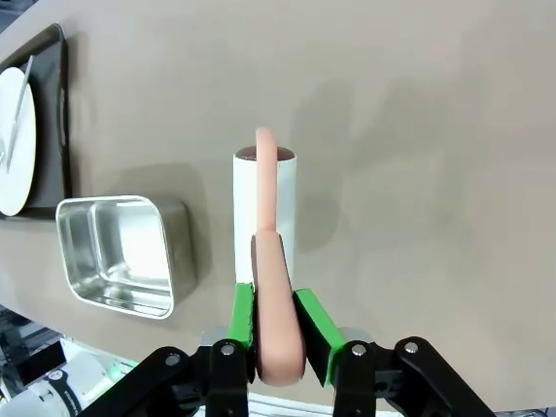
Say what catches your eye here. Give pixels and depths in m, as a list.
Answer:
- roller (264,196): 0.188 m

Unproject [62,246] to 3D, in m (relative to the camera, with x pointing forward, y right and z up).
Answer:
(0.383, -0.270, -0.047)

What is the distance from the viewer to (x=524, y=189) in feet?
0.782

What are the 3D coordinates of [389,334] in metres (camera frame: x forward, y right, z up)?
(0.308, 0.104, -0.120)

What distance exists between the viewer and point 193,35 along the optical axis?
327 millimetres

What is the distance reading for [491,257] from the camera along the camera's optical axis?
25.9cm

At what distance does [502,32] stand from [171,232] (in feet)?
1.130

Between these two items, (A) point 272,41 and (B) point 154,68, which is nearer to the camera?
(A) point 272,41

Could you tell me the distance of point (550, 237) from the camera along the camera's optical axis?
9.22 inches

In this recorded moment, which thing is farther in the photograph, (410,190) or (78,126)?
(78,126)

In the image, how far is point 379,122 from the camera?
0.277 m

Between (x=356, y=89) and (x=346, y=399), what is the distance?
252 mm

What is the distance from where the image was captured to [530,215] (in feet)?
0.786

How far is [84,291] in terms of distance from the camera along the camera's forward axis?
39.4cm

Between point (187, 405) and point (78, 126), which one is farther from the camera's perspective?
point (78, 126)

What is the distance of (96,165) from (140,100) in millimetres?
114

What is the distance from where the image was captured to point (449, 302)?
0.280 metres

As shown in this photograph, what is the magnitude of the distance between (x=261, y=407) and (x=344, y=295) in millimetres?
397
